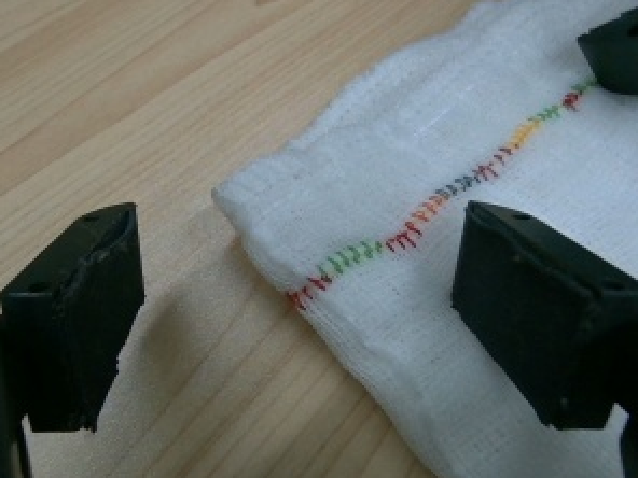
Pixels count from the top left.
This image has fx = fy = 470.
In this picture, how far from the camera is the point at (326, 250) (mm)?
I'd estimate 92 mm.
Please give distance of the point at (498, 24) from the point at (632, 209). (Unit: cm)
5.8 cm or so.
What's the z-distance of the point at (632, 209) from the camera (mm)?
Close to 110 mm.
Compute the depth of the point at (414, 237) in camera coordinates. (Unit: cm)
About 9.8 cm from the camera.
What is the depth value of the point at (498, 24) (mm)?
129 mm, roughly.
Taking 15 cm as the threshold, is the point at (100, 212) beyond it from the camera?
no
